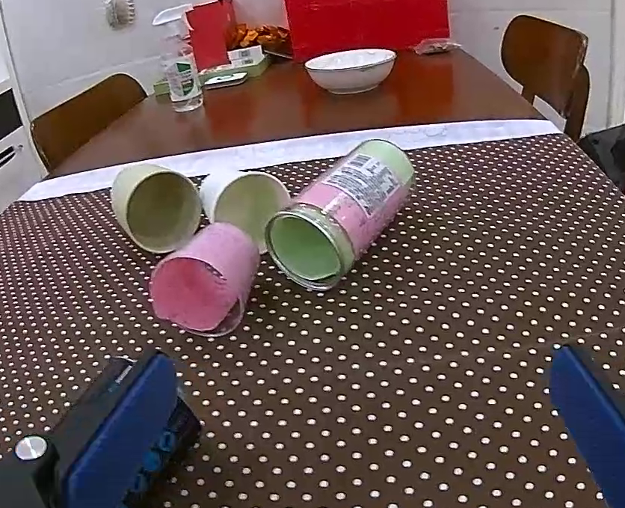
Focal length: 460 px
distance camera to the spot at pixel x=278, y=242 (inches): 14.1
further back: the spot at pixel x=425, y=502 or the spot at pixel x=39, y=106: spot at pixel x=39, y=106
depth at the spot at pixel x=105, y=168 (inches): 27.6
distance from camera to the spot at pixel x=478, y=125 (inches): 22.4
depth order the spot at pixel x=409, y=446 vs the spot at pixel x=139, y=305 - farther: spot at pixel x=139, y=305
